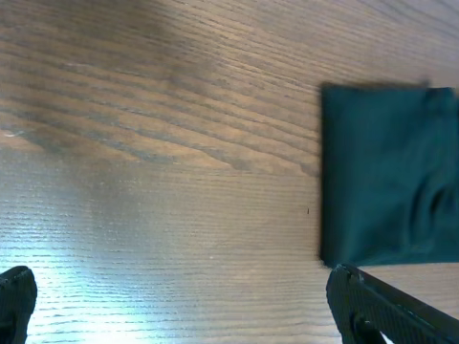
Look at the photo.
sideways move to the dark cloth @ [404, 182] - 24.5 centimeters right.
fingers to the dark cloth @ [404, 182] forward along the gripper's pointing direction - 23.1 centimeters.
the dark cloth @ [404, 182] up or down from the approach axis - Down.
